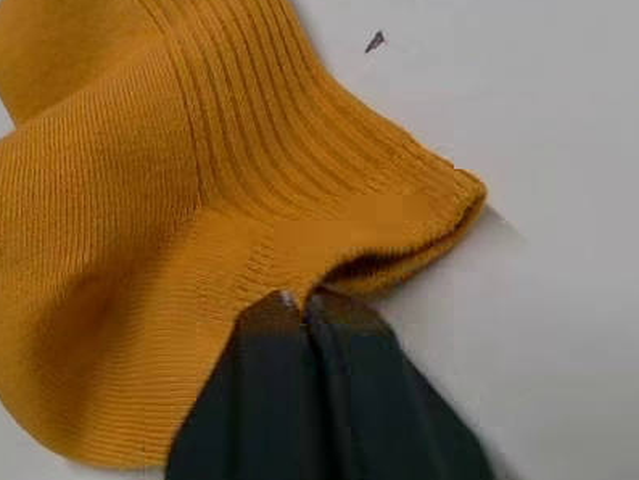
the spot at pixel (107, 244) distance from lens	11.2 cm
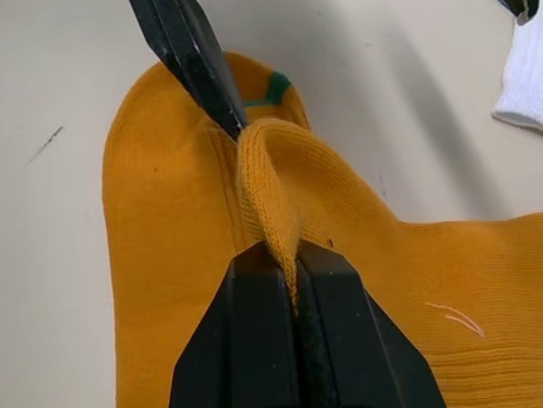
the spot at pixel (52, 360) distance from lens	14.9 cm
